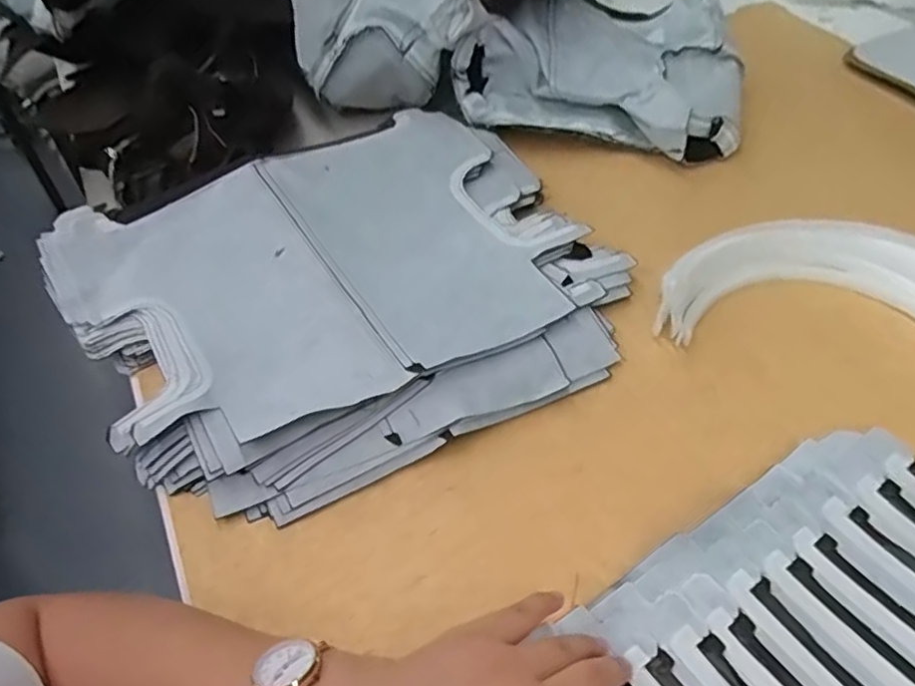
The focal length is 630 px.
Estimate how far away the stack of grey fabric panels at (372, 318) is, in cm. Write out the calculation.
Edges: (109, 430), (632, 276)
Real size ≈ 42.5 cm
Size in the image = √((632 − 109)² + (430 − 276)²) = 545 px
Depth = focal length × real size ÷ size in the image = 630 × 42.5 ÷ 545 = 49.1 cm
